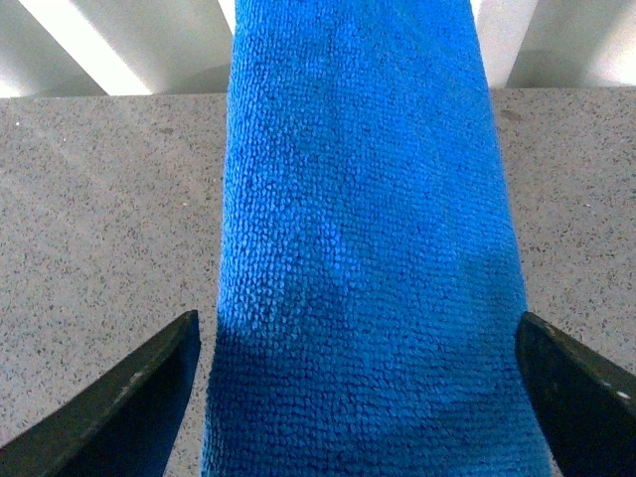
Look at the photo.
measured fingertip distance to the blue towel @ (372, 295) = 1 cm
